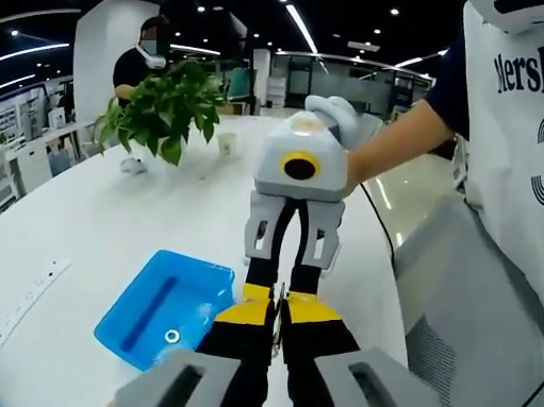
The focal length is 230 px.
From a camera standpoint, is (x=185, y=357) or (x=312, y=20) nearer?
(x=185, y=357)

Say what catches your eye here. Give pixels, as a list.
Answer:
- tweezers (279,325)

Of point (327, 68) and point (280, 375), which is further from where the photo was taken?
point (327, 68)

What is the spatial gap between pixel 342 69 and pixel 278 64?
5.752 ft

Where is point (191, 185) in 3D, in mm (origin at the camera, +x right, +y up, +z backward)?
(-222, 49, -589)

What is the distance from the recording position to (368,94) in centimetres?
503.5

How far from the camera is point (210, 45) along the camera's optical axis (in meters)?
4.135

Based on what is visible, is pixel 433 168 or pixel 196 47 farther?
pixel 196 47

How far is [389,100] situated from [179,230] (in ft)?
20.330

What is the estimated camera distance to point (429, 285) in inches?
10.50

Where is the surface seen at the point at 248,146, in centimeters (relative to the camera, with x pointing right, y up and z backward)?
(-10.0, 24.4, -93.0)

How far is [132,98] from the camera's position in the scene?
0.492 metres

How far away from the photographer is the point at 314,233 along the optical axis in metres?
0.179

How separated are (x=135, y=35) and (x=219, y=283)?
378.4cm

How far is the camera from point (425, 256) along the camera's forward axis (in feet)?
0.990

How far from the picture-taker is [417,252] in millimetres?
322

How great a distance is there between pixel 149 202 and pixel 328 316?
0.530 m

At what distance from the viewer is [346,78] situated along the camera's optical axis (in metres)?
5.054
